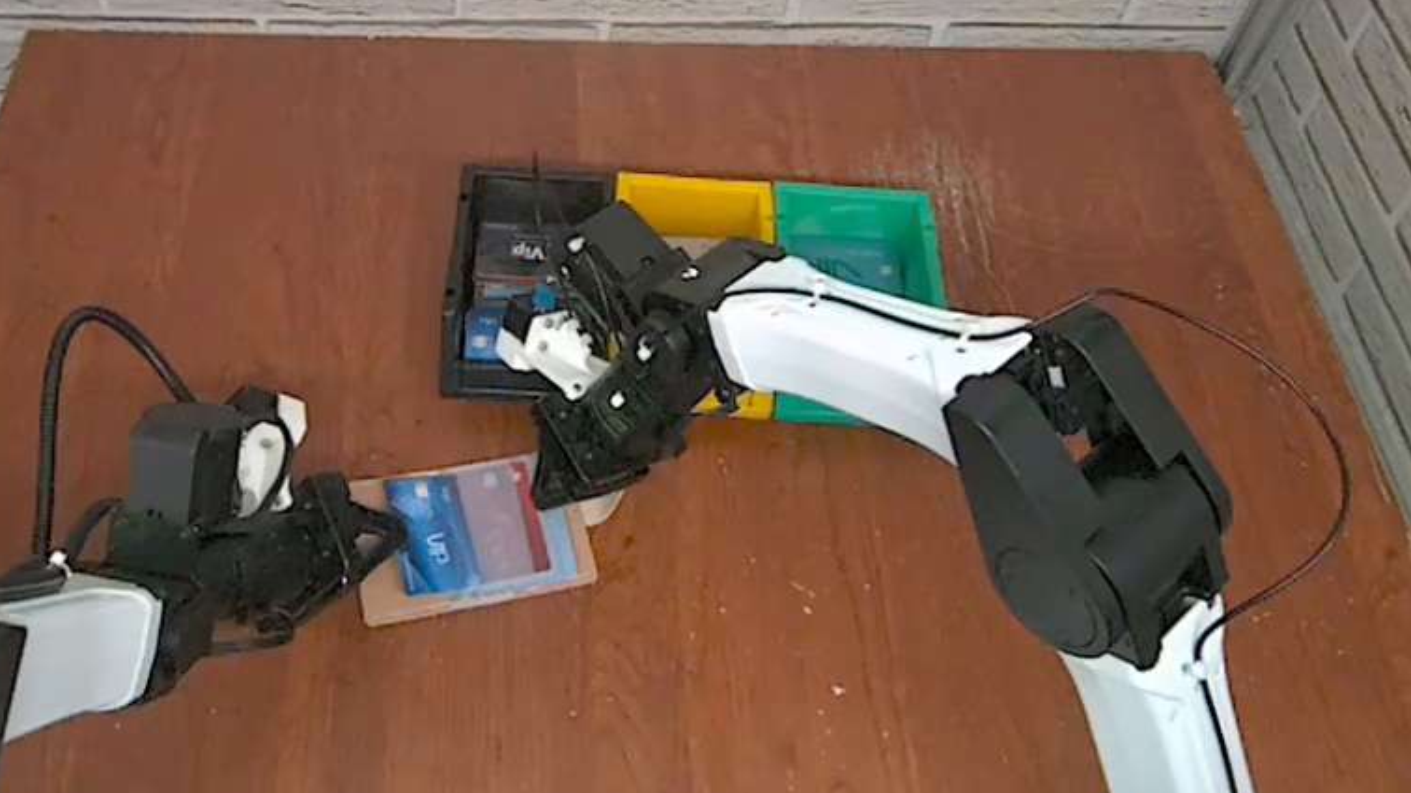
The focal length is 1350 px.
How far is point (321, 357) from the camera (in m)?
1.038
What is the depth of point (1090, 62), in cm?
127.2
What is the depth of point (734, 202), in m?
1.050
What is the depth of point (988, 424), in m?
0.560
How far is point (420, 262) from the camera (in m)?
1.096
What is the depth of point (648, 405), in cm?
84.1
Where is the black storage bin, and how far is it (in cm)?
(506, 222), 109.6 cm
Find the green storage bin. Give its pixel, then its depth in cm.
(876, 234), 118.6 cm
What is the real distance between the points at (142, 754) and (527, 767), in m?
0.241
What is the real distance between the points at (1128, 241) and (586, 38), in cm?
50.3
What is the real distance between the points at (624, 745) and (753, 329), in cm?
31.8
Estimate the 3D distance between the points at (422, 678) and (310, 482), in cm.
16.3
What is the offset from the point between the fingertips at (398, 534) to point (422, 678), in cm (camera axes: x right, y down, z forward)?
1.9, 8.5, -3.5
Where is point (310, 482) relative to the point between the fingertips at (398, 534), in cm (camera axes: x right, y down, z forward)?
-4.5, -5.4, -8.9
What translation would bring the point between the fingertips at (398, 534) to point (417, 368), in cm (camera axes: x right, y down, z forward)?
0.3, -9.9, 11.0
